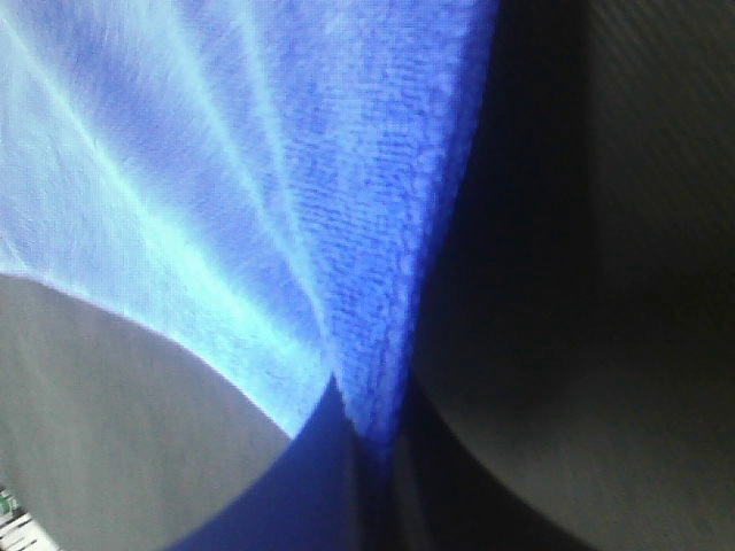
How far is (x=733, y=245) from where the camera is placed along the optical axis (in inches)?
3.37

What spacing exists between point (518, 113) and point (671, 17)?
25 mm

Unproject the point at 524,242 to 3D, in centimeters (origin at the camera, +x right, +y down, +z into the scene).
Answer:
(2.9, -0.2, 10.5)

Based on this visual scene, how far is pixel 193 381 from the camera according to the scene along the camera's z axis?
20.5 centimetres

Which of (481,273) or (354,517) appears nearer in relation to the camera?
(354,517)

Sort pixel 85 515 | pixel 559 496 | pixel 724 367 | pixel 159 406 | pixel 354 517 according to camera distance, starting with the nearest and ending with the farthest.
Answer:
1. pixel 354 517
2. pixel 724 367
3. pixel 559 496
4. pixel 159 406
5. pixel 85 515

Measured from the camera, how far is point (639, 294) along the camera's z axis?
0.316ft

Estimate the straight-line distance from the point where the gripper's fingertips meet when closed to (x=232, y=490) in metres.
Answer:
0.12

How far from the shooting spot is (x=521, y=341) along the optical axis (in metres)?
0.11

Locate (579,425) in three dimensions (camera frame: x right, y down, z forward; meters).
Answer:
(0.041, 0.033, 0.113)

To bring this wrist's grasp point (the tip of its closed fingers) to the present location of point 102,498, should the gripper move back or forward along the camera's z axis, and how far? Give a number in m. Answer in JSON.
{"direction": "forward", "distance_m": 0.195}

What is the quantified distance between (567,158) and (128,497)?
282mm

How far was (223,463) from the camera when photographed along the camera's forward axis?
0.21 meters

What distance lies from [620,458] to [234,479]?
0.15 m

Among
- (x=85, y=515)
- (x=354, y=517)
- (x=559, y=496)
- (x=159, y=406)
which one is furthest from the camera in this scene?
(x=85, y=515)

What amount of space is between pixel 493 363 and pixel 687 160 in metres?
0.05

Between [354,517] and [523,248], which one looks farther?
[523,248]

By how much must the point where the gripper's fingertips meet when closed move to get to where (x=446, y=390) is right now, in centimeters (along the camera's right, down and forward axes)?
(1.8, -0.1, 1.0)

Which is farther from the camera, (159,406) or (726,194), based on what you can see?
(159,406)

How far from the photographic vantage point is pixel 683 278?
91 mm

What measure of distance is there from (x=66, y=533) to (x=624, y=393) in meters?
0.41

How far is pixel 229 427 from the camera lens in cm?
20.2

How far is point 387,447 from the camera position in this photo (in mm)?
87

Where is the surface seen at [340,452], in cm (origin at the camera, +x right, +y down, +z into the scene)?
(-0.4, 2.8, 8.2)

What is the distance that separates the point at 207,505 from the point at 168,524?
0.156 feet

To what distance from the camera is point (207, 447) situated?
215 mm

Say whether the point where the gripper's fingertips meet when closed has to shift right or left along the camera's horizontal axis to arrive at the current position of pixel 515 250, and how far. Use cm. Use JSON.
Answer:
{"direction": "right", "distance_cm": 2.7}
